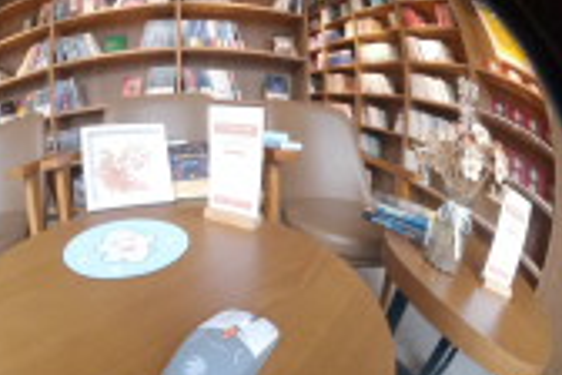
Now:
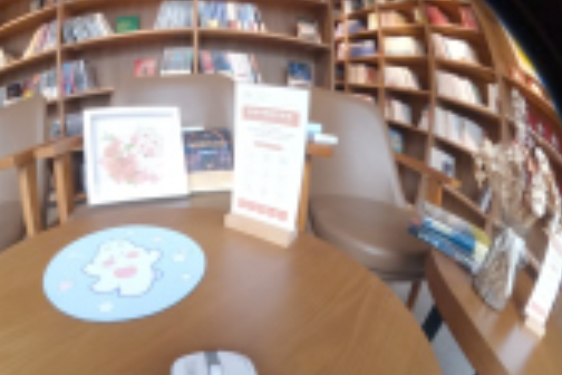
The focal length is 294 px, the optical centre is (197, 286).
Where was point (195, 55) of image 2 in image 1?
[178, 73]
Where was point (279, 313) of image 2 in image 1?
[244, 269]
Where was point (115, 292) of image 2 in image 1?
[121, 261]
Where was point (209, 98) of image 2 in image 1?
[190, 115]
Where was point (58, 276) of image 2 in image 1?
[75, 253]
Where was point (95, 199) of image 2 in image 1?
[93, 205]
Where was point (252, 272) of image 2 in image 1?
[224, 246]
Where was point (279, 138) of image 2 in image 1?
[242, 146]
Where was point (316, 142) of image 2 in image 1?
[282, 149]
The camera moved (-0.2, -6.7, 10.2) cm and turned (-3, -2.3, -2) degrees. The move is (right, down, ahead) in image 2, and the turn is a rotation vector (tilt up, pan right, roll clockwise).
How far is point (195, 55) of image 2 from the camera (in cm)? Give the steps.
Same point in image 1: (178, 73)
Lens distortion: too large to triangulate
Estimated depth ≈ 132.7 cm
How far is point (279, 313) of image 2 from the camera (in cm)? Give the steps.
Same point in image 1: (244, 269)
Lens distortion: small
Corrected for the turn = (244, 269) rotated by (3, 2.3, 2) degrees = (257, 255)
Parallax in y = 255 − 313 = -58 px
Pixels from centre = 255 − 286 = -31 px
Depth = (focal length × move down − pixels from centre × move ahead) / parallax = (294 × (-6.7) − (-31) × 10.2) / (-58) = (-1969.8 − (-316.2)) / (-58) = -1653.6 / (-58) = 28.5 cm
